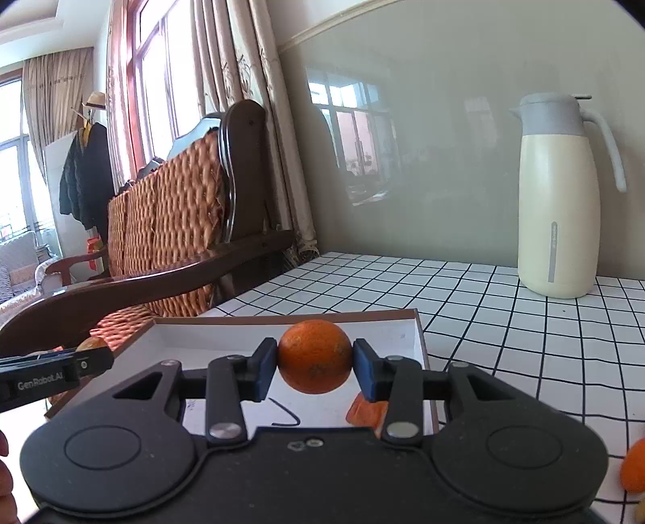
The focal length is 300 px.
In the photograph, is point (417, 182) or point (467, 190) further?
point (417, 182)

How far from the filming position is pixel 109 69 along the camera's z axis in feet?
4.51

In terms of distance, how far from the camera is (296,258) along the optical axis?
0.76m

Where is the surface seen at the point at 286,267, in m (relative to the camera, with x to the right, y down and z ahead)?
(-0.073, -0.015, 0.747)

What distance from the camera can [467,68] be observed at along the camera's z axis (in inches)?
15.26

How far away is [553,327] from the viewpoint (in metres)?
0.26

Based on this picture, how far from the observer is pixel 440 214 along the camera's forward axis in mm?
531

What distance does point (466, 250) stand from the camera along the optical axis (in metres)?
0.52

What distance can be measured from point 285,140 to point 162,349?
53.7cm

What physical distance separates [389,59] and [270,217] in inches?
18.45

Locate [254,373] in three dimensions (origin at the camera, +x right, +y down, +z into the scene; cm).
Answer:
(-2.0, 3.3, 9.5)

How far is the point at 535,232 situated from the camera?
1.027 feet

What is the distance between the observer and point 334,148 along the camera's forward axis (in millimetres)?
641

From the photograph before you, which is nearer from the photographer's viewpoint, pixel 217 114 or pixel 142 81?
pixel 217 114

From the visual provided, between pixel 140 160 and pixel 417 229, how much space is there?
1.86m

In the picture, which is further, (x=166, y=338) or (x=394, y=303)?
(x=394, y=303)

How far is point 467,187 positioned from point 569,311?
290 millimetres

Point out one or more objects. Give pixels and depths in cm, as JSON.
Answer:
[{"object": "checked tabletop", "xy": [503, 322], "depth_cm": 30.0}, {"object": "grey lid", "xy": [552, 117], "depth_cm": 24.6}, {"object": "round bright orange", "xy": [315, 356], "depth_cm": 12.1}]
